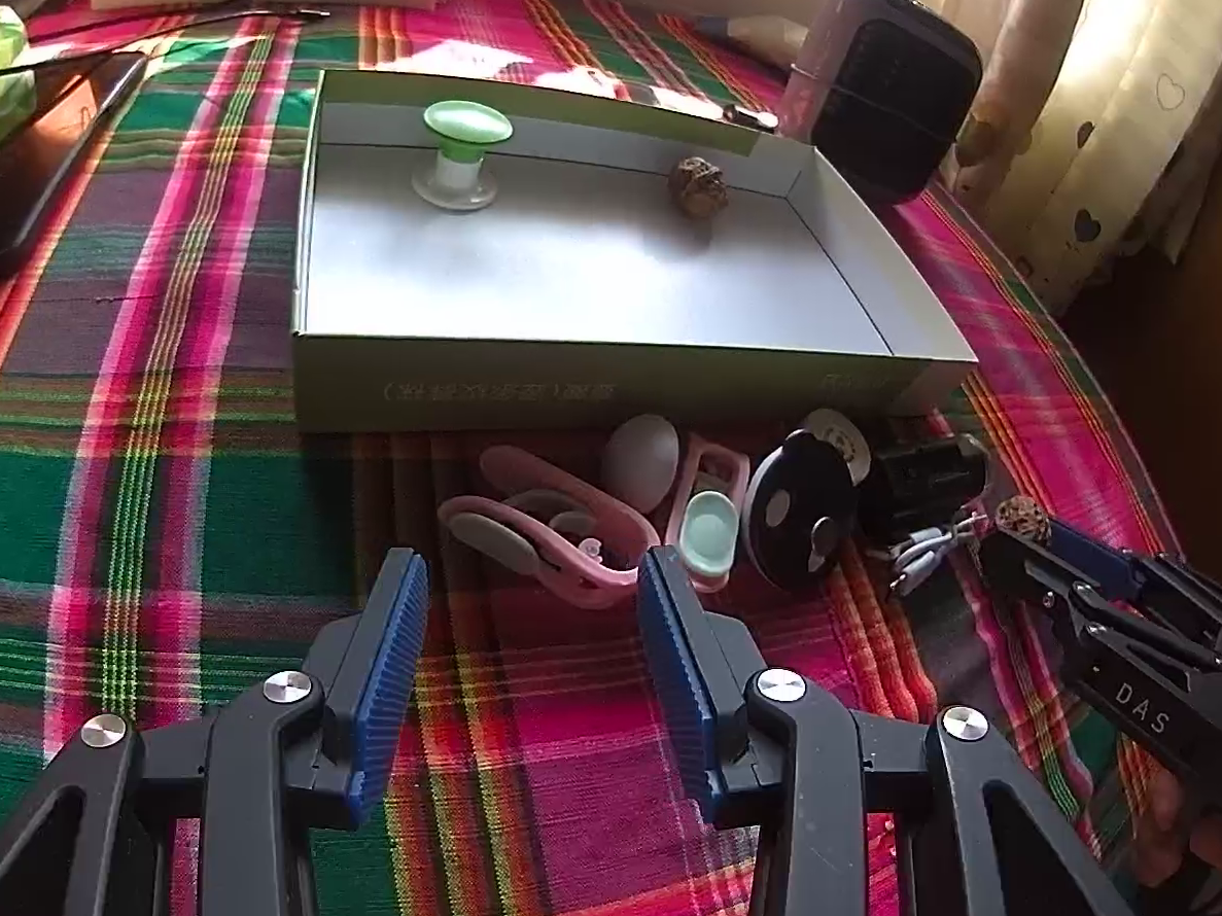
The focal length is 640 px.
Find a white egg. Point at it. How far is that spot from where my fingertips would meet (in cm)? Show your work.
Where the fingertips would meet: pixel (529, 569), depth: about 13.1 cm
White egg: pixel (642, 453), depth: about 15.5 cm
Ahead = object depth - fingertip depth = 15.5 - 13.1 = 2.4 cm
Right of the fingertips: about 2.8 cm
Down from the fingertips: about -2.3 cm
Distance = sqrt(ahead^2 + right^2 + down^2) = sqrt(2.4^2 + 2.8^2 + (-2.3)^2) = 4.3 cm
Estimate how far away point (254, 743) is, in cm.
6.4
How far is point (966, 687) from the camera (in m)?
0.155
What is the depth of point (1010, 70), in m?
0.372
